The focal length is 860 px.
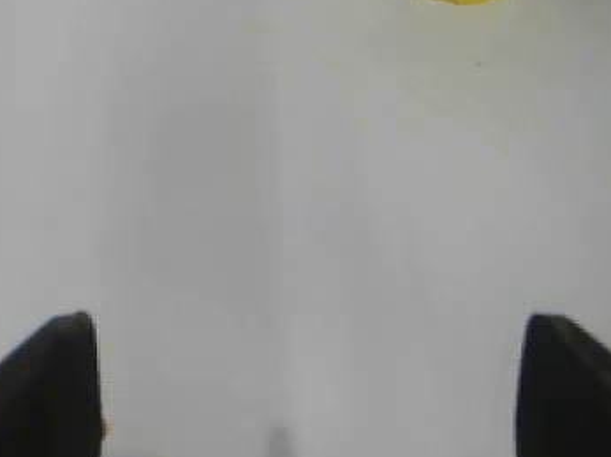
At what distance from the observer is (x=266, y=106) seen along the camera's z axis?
0.391 meters

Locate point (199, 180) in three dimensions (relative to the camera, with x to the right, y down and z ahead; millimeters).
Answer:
(-45, -21, 367)

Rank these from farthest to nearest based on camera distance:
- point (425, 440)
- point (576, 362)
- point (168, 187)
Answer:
point (168, 187) > point (425, 440) > point (576, 362)

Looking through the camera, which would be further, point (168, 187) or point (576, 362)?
point (168, 187)

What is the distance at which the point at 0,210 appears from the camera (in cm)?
36.3

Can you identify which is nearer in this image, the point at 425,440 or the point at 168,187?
the point at 425,440

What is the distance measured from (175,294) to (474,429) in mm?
119

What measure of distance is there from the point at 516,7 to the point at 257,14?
0.128 m

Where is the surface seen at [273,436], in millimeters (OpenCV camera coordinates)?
(-11, 69, 297)

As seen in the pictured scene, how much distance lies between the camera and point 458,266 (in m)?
0.334

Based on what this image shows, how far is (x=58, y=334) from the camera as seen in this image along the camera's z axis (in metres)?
0.110

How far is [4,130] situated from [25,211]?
0.052 meters

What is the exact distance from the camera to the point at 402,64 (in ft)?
1.322

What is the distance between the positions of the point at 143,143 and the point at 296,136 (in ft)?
0.224

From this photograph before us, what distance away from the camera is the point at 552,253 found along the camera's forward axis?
0.335 meters

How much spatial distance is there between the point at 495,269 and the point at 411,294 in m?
0.034

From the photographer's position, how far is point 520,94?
386mm

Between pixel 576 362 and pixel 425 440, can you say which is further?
pixel 425 440

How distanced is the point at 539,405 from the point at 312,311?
0.707 ft

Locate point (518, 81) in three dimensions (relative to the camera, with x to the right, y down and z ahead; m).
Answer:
(0.097, -0.067, 0.391)

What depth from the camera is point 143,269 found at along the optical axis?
341mm

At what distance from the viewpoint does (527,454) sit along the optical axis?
0.389ft

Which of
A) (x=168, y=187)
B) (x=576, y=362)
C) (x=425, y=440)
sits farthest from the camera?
(x=168, y=187)
